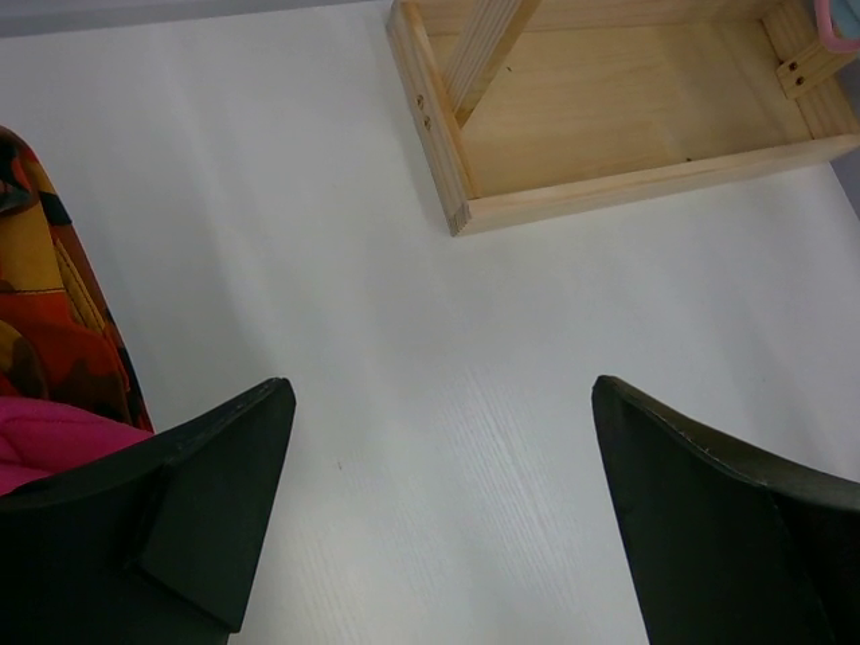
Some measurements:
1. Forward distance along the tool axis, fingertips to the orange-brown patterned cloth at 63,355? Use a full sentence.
Along the tool axis, the orange-brown patterned cloth at 63,355 sits beyond the tool tip by 77 mm.
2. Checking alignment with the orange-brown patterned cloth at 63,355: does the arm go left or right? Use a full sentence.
The orange-brown patterned cloth at 63,355 is positioned to the gripper's left.
